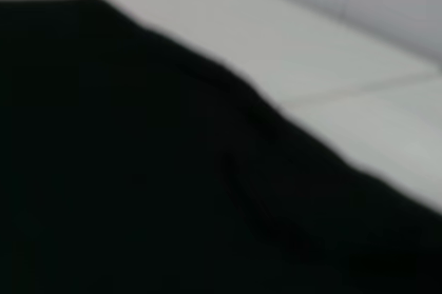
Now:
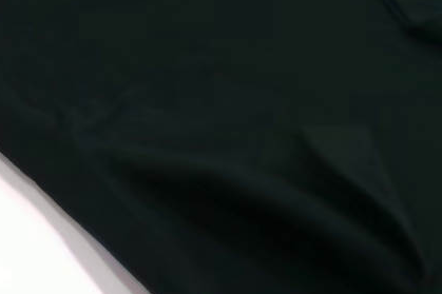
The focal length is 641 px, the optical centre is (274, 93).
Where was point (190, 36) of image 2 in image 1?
[19, 238]
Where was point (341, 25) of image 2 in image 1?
[189, 223]
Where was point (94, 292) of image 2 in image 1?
out of view
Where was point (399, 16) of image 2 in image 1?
[249, 212]
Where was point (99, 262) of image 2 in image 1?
out of view
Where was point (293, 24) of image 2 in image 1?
[138, 222]
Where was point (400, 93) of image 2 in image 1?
out of view
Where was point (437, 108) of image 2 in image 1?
out of view
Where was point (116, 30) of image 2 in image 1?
out of view
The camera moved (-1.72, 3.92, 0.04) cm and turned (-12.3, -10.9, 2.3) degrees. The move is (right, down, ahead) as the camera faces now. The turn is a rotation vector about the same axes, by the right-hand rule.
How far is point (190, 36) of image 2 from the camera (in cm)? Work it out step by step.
Same point in image 1: (19, 238)
Lens distortion: small
With the camera's turn undone = (19, 238) rotated by (12.3, 10.9, -2.3) degrees = (159, 101)
Shift in y = 101 - 36 = 65 px
Pixels from centre = 101 - 93 = 8 px
Depth = (focal length · move down - pixels from centre · move ahead) / shift = (641 · 3.92 - 8 · 0.04) / 65 = (2512.72 - 0.32) / 65 = 2512.4 / 65 = 38.7 cm
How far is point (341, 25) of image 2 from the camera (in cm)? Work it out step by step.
Same point in image 1: (189, 223)
Lens distortion: small
With the camera's turn undone = (189, 223) rotated by (12.3, 10.9, -2.3) degrees = (315, 84)
Shift in y = 84 - 25 = 59 px
Pixels from centre = 84 - 93 = -9 px
Depth = (focal length · move down - pixels from centre · move ahead) / shift = (641 · 3.92 - (-9) · 0.04) / 59 = (2512.72 - (-0.36)) / 59 = 2513.08 / 59 = 42.6 cm
